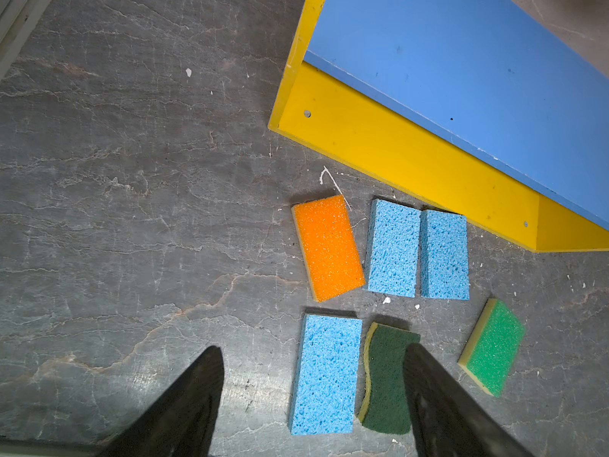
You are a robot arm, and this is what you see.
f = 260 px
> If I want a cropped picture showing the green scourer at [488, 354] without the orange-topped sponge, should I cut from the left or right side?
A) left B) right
A
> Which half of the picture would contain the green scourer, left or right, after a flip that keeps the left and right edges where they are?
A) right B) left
A
